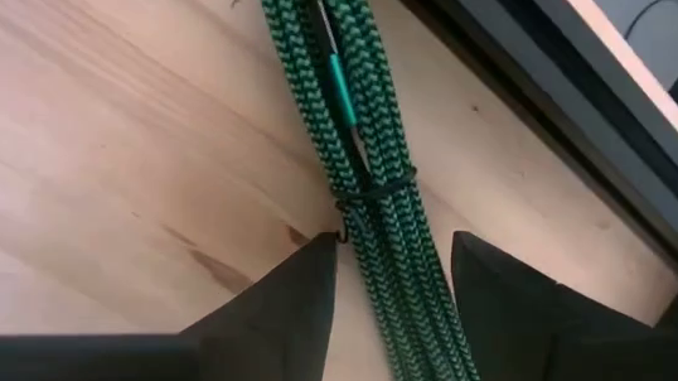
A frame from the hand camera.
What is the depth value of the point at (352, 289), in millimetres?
101 millimetres

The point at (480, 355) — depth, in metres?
0.086 metres

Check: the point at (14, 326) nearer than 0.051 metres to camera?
no

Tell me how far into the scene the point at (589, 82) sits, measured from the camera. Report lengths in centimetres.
9.1 centimetres

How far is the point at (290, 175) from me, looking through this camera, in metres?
0.091 metres

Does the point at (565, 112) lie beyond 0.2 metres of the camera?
no

